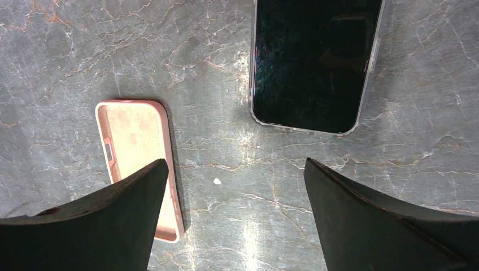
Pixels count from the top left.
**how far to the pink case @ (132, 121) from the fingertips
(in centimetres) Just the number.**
13.2

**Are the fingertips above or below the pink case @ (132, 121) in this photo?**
Below.

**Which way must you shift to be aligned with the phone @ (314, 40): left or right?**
right

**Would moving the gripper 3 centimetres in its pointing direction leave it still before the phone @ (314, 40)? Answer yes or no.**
Yes.

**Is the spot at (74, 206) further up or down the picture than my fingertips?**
Down.

